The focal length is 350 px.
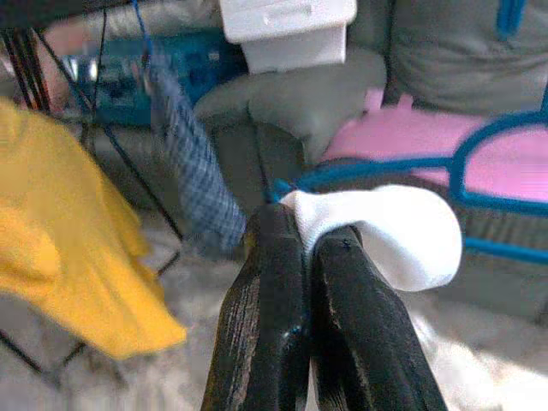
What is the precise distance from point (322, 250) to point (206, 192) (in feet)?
1.664

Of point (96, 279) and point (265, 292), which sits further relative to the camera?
point (96, 279)

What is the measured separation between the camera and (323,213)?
8.2 centimetres

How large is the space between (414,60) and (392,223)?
3.404ft

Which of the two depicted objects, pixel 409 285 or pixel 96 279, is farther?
pixel 96 279

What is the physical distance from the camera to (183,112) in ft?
1.735

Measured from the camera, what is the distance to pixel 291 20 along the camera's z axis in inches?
33.59

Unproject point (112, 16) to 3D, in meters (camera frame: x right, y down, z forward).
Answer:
(-0.503, -0.586, 1.061)

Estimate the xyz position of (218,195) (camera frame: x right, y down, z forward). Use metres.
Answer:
(-0.094, -0.016, 0.580)

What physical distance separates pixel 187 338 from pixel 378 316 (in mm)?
935

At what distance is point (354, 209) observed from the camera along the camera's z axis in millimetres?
87

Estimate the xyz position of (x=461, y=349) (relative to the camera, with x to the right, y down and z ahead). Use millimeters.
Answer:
(437, 337, 794)

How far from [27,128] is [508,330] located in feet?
3.459

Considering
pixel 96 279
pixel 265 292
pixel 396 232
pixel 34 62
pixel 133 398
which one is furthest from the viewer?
pixel 34 62

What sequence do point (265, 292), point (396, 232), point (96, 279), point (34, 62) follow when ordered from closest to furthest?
point (265, 292), point (396, 232), point (96, 279), point (34, 62)

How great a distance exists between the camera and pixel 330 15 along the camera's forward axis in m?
0.839

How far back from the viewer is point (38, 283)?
409 mm

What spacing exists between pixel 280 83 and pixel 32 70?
842 mm

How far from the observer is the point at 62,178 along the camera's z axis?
0.532 meters

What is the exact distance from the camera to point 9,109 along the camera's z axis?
0.460 metres

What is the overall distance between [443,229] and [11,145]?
0.520 meters

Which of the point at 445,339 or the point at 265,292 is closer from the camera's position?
the point at 265,292

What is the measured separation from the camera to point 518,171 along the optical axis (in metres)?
0.653
